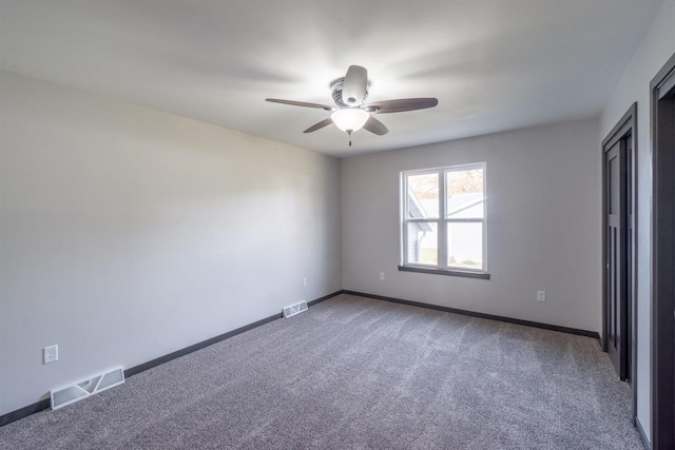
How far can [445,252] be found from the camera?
4352 mm

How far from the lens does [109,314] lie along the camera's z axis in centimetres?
256

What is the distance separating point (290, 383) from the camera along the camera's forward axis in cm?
250

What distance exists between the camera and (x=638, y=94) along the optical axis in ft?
6.21

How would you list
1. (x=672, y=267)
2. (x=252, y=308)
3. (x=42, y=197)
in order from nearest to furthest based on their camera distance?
(x=672, y=267) → (x=42, y=197) → (x=252, y=308)

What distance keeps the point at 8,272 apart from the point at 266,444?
2.13 m

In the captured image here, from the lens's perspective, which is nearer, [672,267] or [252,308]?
[672,267]

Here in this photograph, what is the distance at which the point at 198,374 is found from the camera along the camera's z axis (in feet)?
8.79

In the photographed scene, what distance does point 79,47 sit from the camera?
5.93ft

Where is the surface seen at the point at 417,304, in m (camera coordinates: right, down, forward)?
(1.21, 1.20, 4.52)

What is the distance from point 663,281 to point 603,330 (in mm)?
1850

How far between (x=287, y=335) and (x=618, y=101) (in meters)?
3.82

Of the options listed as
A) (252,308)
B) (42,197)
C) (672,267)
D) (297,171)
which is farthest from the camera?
(297,171)

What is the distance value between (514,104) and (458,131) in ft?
2.85

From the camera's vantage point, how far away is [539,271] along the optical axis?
3600 mm

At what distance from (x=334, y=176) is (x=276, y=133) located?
166 centimetres

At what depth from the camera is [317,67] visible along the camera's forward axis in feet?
6.77

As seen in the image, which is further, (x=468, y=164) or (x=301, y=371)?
(x=468, y=164)

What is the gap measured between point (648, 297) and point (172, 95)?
3.61m

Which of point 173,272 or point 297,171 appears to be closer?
point 173,272

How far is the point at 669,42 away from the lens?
1434 millimetres

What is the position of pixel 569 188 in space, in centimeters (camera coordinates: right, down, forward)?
(264, -42, 340)

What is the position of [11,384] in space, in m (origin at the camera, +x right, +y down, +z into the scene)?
(-2.28, 1.11, 2.08)
